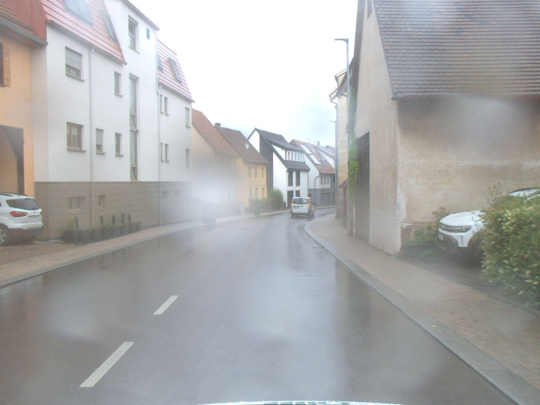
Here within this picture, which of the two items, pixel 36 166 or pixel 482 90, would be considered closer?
pixel 482 90

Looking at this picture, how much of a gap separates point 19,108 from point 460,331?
17835mm

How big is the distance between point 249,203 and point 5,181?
44.8 meters

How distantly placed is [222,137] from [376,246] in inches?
1652

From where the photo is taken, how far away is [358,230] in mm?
22570

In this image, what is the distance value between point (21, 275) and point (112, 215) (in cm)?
1447

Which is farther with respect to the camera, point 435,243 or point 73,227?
point 73,227

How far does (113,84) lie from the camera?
1034 inches

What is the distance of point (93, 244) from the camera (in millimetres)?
20213

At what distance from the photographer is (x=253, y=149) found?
69.7 meters

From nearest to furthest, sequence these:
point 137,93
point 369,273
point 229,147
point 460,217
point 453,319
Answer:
point 453,319 → point 369,273 → point 460,217 → point 137,93 → point 229,147

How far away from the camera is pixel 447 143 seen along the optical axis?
571 inches

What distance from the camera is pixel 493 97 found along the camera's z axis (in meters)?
13.9

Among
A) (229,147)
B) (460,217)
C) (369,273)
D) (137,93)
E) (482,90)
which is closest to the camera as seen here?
(369,273)

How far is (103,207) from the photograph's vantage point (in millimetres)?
25493

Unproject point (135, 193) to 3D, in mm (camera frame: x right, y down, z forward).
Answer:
(-7159, -469, 29143)

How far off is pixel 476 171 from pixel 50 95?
15.2m

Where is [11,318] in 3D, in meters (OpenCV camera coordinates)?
(-9.39, 4.01, 19.98)

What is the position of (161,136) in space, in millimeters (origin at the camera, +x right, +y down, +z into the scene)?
(-6619, -3861, 33297)

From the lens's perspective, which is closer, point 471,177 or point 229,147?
point 471,177

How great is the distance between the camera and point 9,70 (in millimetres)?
18749

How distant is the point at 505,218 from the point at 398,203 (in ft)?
22.9

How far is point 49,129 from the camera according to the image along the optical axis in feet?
67.0
